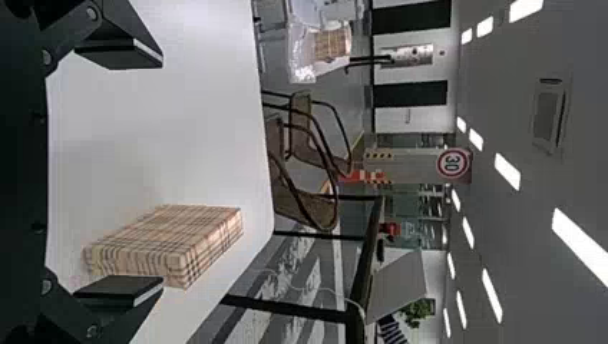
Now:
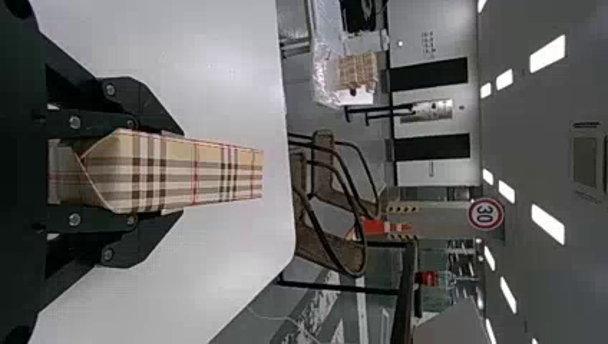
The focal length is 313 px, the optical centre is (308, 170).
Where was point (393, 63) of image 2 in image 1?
[375, 4]
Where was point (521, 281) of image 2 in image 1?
[481, 222]
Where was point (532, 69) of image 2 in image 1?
[511, 18]
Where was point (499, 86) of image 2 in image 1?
[479, 33]
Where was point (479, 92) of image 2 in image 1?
[460, 37]
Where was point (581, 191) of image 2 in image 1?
[538, 143]
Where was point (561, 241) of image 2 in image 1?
[517, 188]
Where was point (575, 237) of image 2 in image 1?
[529, 185]
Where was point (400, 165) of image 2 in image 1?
[378, 112]
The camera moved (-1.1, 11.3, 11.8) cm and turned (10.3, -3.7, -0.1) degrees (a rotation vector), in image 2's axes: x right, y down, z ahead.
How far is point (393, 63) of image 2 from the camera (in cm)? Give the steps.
In image 1: (375, 4)
Lens distortion: small
Without the rotation = (375, 4) rotated by (-10.3, 3.7, 0.1) degrees = (391, 69)
Shift in y = 69 − 63 = 6 px, too small to triangulate
Depth ≈ 1003.9 cm
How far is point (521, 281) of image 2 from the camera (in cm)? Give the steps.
In image 1: (481, 222)
Lens distortion: small
Without the rotation = (481, 222) rotated by (-10.3, 3.7, 0.1) degrees = (518, 286)
Shift in y = 286 − 281 = 5 px, too small to triangulate
Depth ≈ 594.9 cm
